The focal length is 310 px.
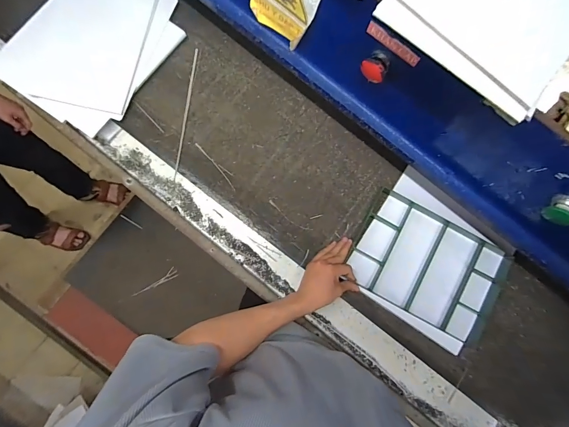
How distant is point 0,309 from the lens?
1514mm

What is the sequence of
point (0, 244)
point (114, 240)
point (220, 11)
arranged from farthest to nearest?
point (0, 244), point (114, 240), point (220, 11)

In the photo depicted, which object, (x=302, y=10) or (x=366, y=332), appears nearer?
(x=302, y=10)

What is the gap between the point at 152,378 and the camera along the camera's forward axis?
30.7 centimetres

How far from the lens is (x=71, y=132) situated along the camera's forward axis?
64.9 cm

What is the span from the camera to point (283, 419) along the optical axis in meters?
0.255

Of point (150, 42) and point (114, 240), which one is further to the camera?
point (114, 240)

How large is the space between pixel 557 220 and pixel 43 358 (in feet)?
6.540

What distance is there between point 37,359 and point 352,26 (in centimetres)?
192.6

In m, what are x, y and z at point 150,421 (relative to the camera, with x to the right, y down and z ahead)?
(-0.097, 0.151, 0.225)

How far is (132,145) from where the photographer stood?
0.680 metres

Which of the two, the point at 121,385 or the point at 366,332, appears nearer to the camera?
the point at 121,385

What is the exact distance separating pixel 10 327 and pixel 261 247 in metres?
1.609

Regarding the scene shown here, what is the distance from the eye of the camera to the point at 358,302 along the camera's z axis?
0.650 meters

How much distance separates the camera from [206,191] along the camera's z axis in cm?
65.4

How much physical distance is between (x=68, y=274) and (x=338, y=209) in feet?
4.572

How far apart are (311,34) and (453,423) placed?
31.58 inches

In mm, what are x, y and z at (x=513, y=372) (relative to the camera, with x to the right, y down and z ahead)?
(479, 332, 649)

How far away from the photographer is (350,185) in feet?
2.201

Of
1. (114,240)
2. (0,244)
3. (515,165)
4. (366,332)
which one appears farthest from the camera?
(0,244)

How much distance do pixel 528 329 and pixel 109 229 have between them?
1.573 m

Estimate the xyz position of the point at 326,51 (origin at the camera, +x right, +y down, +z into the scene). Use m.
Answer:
(0.070, -0.268, 0.513)

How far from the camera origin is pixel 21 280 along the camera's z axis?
1581 millimetres
